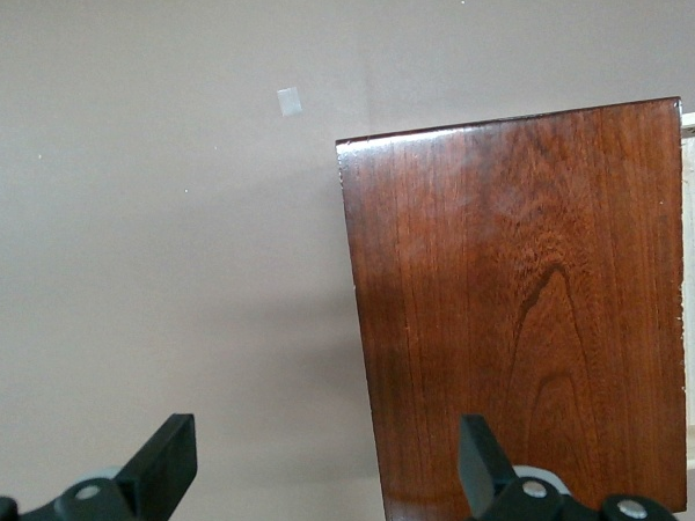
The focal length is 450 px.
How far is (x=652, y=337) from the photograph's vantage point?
0.348 meters

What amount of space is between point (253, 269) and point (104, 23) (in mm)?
336

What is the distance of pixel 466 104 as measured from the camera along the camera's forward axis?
0.527 m

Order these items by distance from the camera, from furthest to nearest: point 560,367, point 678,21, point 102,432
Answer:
point 102,432 → point 678,21 → point 560,367

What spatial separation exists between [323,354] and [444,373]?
0.818ft

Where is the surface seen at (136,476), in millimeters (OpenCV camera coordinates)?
(-55, 56, 116)

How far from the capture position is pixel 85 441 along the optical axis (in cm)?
61.4

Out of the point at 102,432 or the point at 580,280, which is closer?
the point at 580,280

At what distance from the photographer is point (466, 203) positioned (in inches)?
13.28

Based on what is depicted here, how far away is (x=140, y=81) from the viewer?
537mm

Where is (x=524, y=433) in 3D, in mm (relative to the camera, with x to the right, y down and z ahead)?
(146, 143, 365)

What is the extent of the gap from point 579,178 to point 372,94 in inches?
11.01

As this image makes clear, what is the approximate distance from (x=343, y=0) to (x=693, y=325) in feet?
1.672

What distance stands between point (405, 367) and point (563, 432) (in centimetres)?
14.3

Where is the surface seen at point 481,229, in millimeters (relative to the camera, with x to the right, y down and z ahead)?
(102, -23, 340)

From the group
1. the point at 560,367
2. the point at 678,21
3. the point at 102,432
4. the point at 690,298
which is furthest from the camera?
the point at 102,432

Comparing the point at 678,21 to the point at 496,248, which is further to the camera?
the point at 678,21

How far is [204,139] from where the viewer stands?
545mm

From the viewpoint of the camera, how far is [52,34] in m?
0.533

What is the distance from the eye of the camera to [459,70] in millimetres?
521

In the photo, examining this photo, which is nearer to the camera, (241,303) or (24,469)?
(241,303)

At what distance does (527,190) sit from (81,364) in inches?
23.06

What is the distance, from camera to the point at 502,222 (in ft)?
1.111
